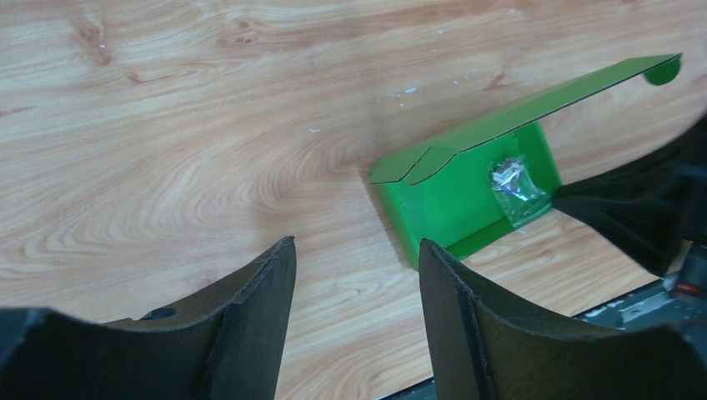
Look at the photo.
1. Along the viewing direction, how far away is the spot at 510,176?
27.6 cm
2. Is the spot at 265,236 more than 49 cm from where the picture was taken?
no
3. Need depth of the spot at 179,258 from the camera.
23.0 cm
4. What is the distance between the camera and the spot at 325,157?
25.3 cm
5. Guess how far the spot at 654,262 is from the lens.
21.0 cm
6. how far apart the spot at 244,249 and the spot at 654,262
25.2 cm
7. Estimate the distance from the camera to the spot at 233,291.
9.0 cm
